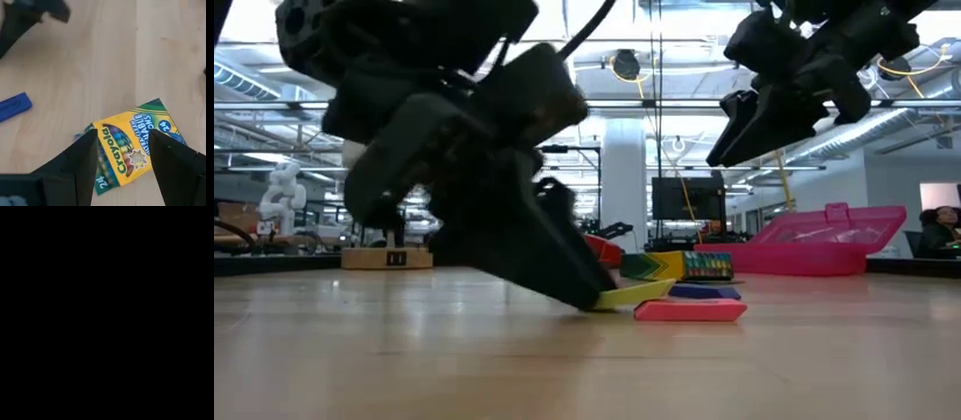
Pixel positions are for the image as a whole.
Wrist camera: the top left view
The along-axis distance from the fingertips to the crayon box seen at column 130, row 144 works out to 7.9 cm.
In the gripper's own frame, the crayon box seen at column 130, row 144's up/down displacement from the approach line is 5.8 cm down.
Compared with the fingertips, the crayon box seen at column 130, row 144 sits off to the side by 1.6 cm to the right.
